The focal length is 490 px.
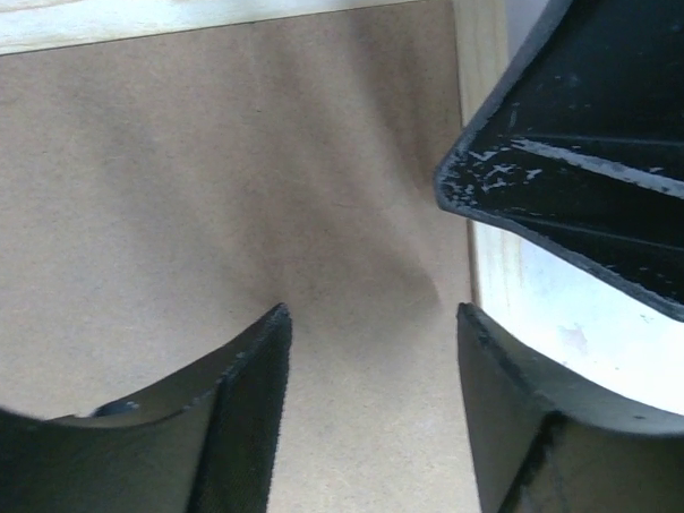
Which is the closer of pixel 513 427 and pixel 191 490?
pixel 191 490

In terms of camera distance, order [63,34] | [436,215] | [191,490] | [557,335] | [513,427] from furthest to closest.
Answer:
[557,335] → [436,215] → [63,34] → [513,427] → [191,490]

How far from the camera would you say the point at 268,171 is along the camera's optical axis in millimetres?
143

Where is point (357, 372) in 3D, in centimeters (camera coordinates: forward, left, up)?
(16.7, -0.5, -3.9)

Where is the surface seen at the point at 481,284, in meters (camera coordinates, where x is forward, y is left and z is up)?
(0.163, -0.047, -0.010)

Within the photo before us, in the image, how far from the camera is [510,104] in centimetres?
10.6

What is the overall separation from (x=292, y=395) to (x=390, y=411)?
3.5cm

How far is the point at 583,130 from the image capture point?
3.76 inches

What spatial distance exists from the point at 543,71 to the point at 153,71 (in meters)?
0.097

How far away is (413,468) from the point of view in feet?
0.594

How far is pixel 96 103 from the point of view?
131 mm

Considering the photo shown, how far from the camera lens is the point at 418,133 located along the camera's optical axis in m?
0.145

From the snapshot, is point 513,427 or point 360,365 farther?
point 360,365

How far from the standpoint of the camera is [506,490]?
93mm

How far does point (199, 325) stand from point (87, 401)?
4.3 centimetres

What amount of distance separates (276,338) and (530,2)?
12.4 cm

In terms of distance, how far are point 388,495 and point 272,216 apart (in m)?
0.114

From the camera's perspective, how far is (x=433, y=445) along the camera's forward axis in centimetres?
17.9

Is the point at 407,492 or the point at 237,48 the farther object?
the point at 407,492

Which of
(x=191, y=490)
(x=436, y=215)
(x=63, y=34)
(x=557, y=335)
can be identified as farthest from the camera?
(x=557, y=335)

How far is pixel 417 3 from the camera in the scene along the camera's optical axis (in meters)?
0.134

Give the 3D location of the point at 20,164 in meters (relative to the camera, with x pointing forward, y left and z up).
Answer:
(0.133, 0.084, 0.024)

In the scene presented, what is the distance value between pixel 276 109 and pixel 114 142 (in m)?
0.044
